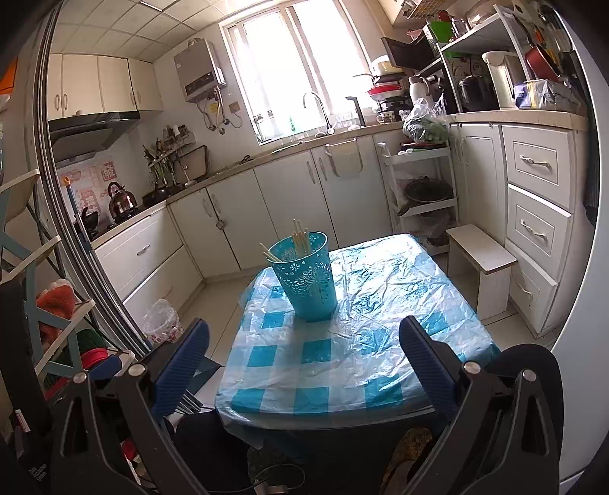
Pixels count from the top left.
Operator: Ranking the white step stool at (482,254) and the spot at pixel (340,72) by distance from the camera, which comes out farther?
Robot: The spot at pixel (340,72).
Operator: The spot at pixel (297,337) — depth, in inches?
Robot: 18.2 inches.
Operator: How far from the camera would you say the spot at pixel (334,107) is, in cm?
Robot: 162.0 centimeters.
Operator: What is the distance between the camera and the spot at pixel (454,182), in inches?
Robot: 40.4 inches.
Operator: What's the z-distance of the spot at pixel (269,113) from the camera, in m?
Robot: 1.691 meters.
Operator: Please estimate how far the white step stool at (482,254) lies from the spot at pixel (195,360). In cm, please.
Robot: 97.3 centimeters.
